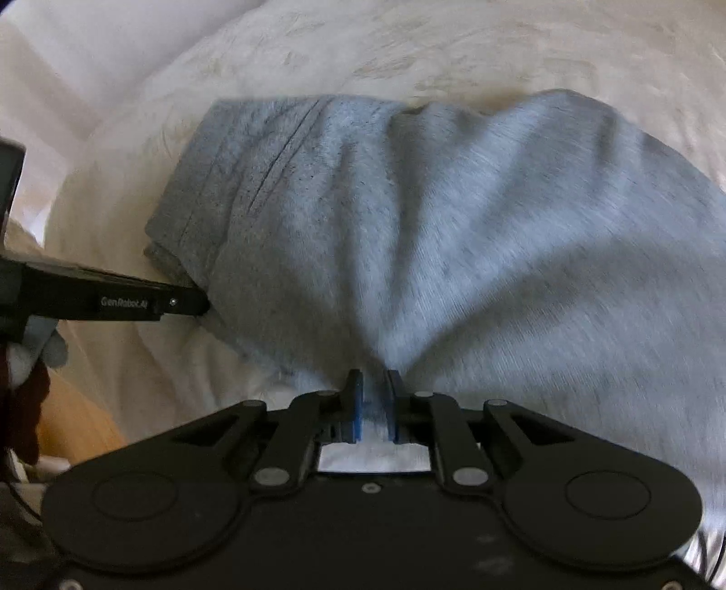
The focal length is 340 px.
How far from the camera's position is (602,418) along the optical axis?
13.7cm

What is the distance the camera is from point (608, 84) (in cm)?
19.4

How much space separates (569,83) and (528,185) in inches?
5.67

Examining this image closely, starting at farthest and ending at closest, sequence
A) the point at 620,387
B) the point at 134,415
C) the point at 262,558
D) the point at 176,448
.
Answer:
the point at 134,415 > the point at 620,387 > the point at 176,448 > the point at 262,558

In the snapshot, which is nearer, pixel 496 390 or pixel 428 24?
pixel 496 390

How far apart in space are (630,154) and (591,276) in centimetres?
9.6

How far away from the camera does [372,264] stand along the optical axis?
0.17 m

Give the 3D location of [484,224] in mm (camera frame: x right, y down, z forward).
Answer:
(64, -46, 179)

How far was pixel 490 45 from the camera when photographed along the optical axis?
0.817 ft

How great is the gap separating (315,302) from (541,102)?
205 mm

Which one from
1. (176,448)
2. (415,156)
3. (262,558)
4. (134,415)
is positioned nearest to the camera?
(262,558)

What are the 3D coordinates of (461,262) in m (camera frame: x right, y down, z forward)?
(0.047, -0.023, 0.170)

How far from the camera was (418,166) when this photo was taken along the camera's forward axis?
7.21 inches

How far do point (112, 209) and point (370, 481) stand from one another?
453mm

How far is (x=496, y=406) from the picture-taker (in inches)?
3.47

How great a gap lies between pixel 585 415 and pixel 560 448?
4.23 inches

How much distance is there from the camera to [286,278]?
187 mm

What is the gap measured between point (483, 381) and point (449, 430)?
0.08 metres

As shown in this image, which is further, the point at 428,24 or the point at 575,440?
the point at 428,24

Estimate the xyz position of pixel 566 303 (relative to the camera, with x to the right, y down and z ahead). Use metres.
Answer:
(0.104, -0.002, 0.159)

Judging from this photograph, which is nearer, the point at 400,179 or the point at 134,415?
the point at 400,179

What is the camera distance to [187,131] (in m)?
0.34

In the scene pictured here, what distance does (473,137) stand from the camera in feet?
0.62
